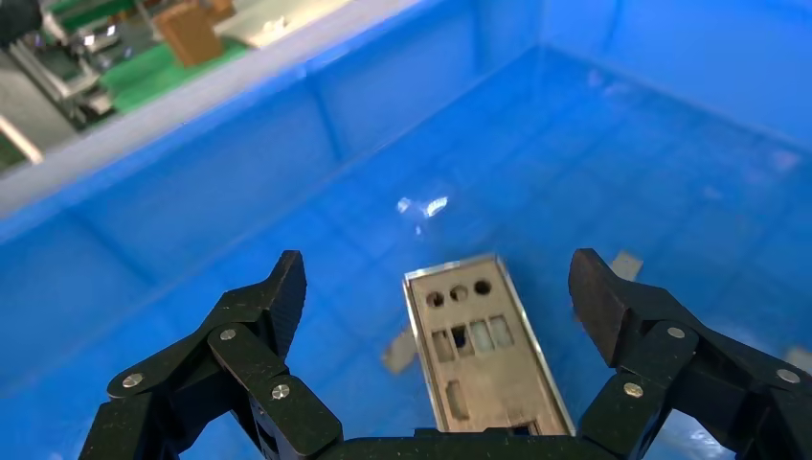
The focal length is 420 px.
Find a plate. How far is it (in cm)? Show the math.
Pixel: (484, 354)
Opposite edges: (424, 370), (537, 341)
Span in pixels = sqrt((537 - 424)^2 + (370 - 341)^2) = 117 px
Real span: about 4.6 cm
Distance = focal length * real span / span in pixels = 420 * 4.6 / 117 = 16.5 cm
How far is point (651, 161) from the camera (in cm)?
23.5
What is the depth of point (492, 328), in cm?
17.1
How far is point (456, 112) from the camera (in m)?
0.279
